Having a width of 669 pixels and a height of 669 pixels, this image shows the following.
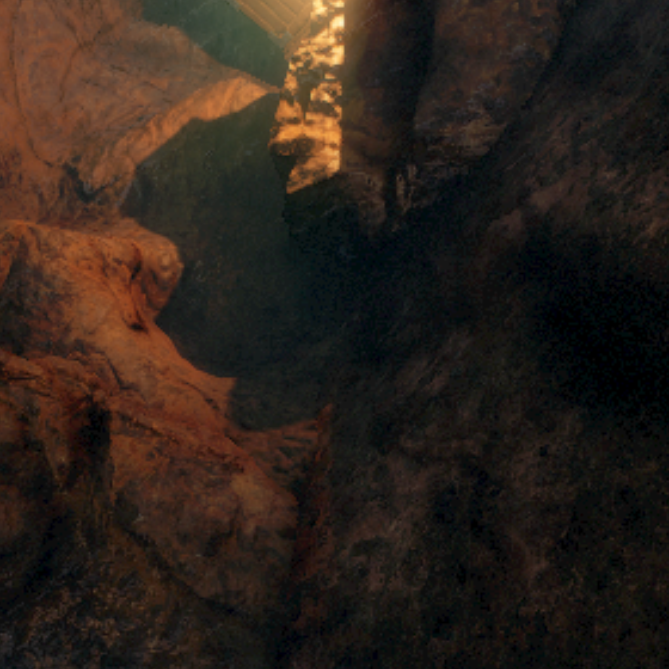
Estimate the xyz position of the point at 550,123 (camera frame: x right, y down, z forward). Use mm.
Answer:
(1352, -1270, 5093)

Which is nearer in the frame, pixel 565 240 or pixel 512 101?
pixel 565 240

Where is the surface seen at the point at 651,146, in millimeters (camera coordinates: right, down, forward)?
(1616, -915, 4144)

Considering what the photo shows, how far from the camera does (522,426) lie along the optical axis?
12.5ft

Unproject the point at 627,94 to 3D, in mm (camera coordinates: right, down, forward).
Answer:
(1662, -1313, 4658)

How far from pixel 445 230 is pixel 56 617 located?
12.0 ft

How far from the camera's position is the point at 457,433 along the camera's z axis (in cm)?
413

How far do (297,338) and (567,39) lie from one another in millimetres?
2914

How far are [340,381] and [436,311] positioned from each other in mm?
864

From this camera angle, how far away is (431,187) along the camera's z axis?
5.88 meters

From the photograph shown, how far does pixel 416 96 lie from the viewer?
20.1 feet

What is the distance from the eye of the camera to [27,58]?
824 centimetres

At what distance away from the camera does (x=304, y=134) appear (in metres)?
6.23

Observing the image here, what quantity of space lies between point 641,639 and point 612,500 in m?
0.62

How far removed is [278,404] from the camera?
5577 mm

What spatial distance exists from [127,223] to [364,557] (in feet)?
15.4

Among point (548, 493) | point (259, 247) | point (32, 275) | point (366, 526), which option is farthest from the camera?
point (259, 247)

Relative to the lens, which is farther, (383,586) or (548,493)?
(383,586)

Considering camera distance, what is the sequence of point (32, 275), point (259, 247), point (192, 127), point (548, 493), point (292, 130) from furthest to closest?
point (192, 127) → point (259, 247) → point (292, 130) → point (32, 275) → point (548, 493)

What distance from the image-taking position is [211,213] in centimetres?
763

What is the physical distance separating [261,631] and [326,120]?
394 centimetres

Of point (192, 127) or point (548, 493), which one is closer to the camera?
point (548, 493)

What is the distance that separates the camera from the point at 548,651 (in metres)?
2.92
